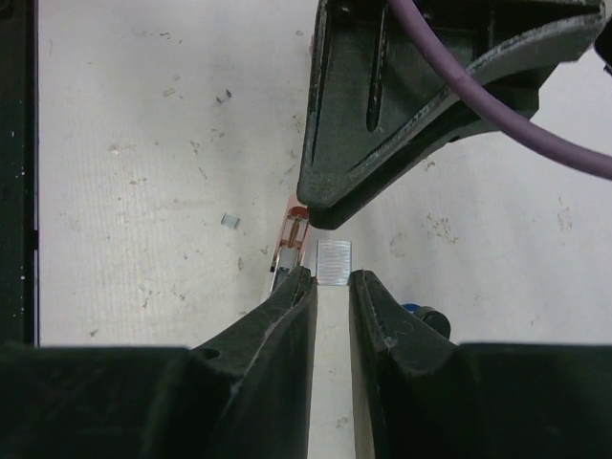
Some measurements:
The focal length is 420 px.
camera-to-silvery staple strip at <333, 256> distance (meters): 0.15
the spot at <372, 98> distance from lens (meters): 0.15
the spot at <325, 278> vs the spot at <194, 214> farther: spot at <194, 214>
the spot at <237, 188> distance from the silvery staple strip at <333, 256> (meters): 0.25
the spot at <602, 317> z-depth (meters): 0.40
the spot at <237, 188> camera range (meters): 0.38
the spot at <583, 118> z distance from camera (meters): 0.45
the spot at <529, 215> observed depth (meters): 0.41
